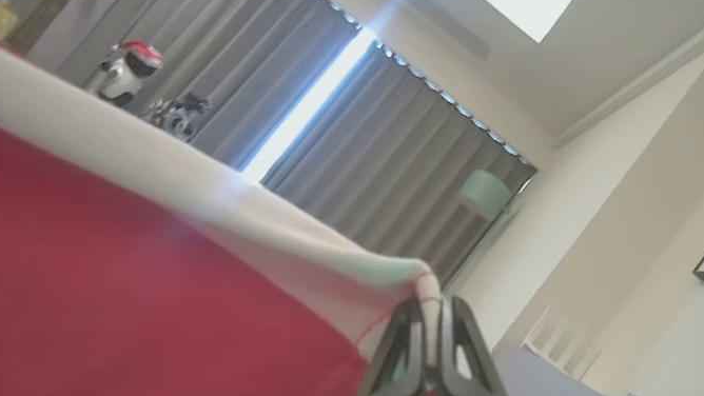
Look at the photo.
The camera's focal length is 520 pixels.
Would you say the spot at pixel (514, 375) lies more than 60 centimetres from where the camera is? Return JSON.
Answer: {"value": true}
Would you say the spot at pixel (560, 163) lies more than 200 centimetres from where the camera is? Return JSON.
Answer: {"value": true}
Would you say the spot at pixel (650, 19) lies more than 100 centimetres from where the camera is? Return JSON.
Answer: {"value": true}
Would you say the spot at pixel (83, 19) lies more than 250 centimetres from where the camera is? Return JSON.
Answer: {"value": true}
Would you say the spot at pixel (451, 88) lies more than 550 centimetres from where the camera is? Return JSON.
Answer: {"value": false}
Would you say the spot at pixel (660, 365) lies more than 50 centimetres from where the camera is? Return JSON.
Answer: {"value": true}
